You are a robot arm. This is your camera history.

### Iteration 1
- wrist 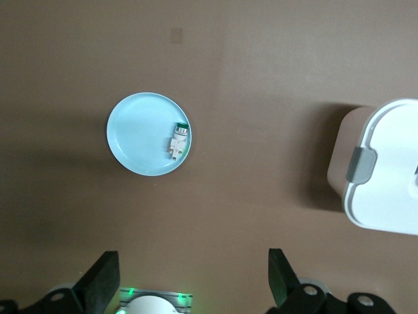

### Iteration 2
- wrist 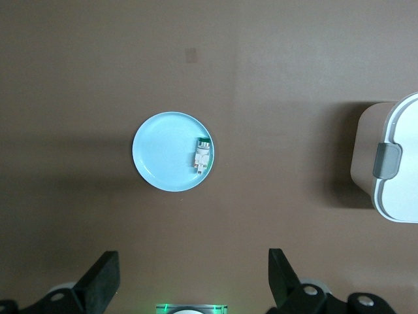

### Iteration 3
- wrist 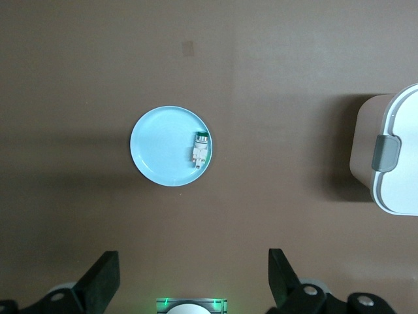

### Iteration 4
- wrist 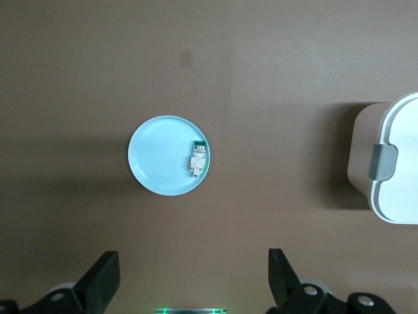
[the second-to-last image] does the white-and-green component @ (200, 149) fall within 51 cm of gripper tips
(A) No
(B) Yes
(B) Yes
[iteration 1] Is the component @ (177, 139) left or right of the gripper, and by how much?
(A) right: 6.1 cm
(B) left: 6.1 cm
(B) left: 6.1 cm
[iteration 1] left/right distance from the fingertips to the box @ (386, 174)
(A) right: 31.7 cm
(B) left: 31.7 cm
(A) right: 31.7 cm
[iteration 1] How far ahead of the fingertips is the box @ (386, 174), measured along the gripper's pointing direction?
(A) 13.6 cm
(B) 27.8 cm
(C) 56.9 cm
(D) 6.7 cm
(B) 27.8 cm
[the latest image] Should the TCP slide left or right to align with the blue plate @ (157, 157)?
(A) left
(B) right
(A) left
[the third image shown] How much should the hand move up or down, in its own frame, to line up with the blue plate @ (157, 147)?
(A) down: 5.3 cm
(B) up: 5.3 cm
(B) up: 5.3 cm
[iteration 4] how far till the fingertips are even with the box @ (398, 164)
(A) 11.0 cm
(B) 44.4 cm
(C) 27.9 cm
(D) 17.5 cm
(C) 27.9 cm
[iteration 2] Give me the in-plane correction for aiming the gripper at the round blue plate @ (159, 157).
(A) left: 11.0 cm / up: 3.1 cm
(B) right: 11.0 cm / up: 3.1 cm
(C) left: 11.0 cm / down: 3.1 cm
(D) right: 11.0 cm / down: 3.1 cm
(A) left: 11.0 cm / up: 3.1 cm
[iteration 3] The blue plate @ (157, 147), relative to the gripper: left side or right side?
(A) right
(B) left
(B) left
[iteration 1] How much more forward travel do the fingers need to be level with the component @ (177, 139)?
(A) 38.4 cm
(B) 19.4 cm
(A) 38.4 cm
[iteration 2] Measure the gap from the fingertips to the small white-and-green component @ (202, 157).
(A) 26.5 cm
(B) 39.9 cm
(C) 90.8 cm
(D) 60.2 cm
(B) 39.9 cm
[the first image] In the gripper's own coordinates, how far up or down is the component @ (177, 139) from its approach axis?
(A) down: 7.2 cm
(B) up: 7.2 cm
(B) up: 7.2 cm
